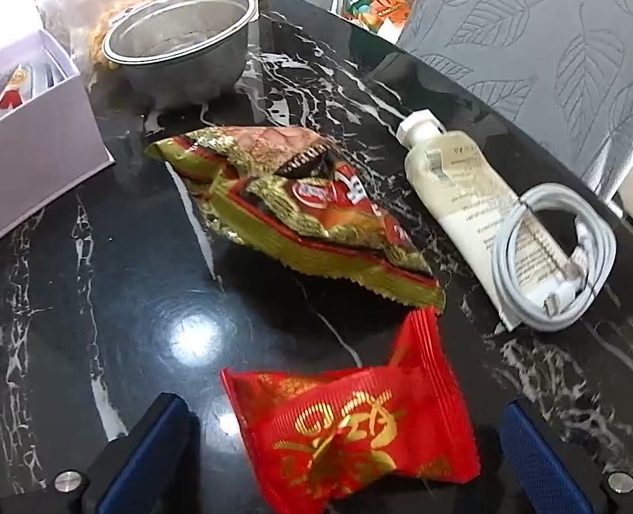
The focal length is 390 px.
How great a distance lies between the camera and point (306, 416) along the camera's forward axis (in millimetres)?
87

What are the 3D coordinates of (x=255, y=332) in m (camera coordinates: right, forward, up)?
(-0.021, 0.133, -0.026)

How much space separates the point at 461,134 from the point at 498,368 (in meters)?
0.103

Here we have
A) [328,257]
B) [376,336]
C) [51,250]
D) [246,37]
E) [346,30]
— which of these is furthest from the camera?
[346,30]

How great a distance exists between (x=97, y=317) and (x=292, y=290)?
7.8 centimetres

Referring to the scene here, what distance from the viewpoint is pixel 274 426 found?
0.298ft

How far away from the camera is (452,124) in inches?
8.74

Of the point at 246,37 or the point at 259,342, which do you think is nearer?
the point at 259,342

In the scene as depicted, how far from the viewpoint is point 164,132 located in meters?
0.213

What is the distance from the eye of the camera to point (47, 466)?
0.321 feet

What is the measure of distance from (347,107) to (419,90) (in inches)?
2.43

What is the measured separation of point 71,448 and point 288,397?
0.083 metres

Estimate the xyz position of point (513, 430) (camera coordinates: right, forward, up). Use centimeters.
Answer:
(5.5, 9.3, -4.8)

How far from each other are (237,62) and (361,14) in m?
1.833

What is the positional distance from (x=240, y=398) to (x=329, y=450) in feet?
0.099

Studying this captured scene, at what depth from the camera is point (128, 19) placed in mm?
207

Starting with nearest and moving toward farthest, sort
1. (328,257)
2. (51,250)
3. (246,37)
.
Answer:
(328,257) → (51,250) → (246,37)

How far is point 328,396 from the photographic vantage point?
0.285 feet

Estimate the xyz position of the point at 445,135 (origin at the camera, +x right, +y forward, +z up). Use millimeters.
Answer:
(56, 161, 54)

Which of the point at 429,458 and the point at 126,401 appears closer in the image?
the point at 429,458

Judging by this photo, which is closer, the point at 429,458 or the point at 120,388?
the point at 429,458

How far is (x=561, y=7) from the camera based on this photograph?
34.1 cm

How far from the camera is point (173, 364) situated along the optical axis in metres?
0.125
